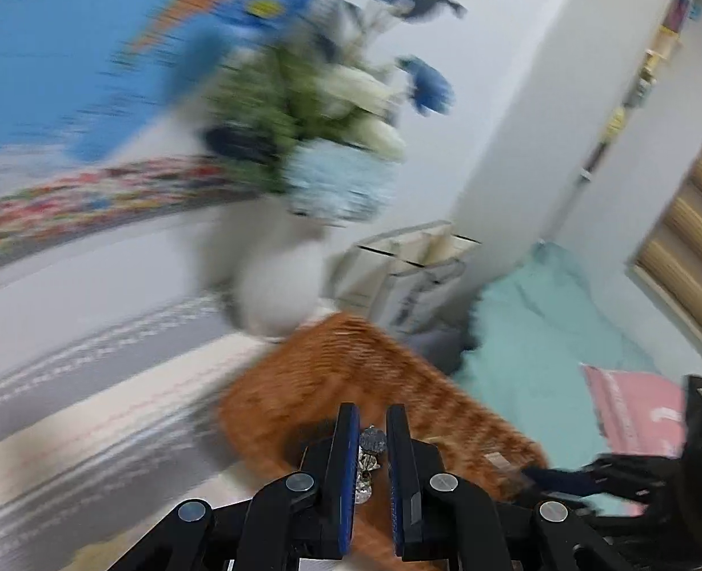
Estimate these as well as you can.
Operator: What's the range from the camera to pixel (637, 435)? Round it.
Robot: Approximately 48 cm
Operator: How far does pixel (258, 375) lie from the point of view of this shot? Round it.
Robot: Approximately 27 cm
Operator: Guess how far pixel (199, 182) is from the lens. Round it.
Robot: Approximately 30 cm
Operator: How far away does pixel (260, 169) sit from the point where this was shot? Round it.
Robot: Approximately 26 cm
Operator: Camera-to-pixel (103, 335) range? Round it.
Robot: Approximately 29 cm
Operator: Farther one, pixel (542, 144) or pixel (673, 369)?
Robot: Pixel (673, 369)
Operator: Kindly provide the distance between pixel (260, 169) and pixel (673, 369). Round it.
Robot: Approximately 161 cm
